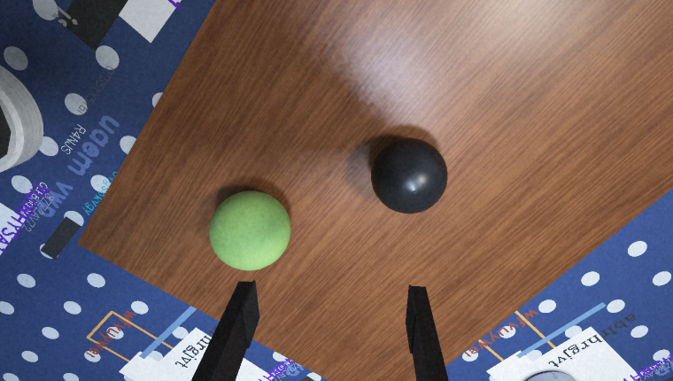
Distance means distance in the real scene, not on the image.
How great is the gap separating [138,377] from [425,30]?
461mm

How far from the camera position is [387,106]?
276mm

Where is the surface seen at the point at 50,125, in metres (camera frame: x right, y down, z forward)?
(-0.227, -0.052, 0.296)

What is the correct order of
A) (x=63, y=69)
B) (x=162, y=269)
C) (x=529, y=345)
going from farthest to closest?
(x=529, y=345) → (x=162, y=269) → (x=63, y=69)

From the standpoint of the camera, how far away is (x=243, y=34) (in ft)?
0.849

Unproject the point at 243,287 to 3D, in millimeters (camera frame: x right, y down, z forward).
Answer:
(-37, 39, 147)

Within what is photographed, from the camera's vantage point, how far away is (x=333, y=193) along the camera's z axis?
310mm

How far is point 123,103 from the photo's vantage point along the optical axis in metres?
0.286

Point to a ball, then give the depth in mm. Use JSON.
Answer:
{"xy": [409, 175], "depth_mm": 241}

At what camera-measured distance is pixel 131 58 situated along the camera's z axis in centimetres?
27.1

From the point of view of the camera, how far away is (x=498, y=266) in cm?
33.5

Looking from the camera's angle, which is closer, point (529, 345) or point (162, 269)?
point (162, 269)

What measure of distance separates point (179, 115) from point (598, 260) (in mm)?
390

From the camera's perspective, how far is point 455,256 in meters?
0.332

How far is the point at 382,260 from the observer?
13.27 inches

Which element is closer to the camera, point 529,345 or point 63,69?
point 63,69

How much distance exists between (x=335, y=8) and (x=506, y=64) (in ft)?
0.430

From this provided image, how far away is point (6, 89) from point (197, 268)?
19.9 centimetres
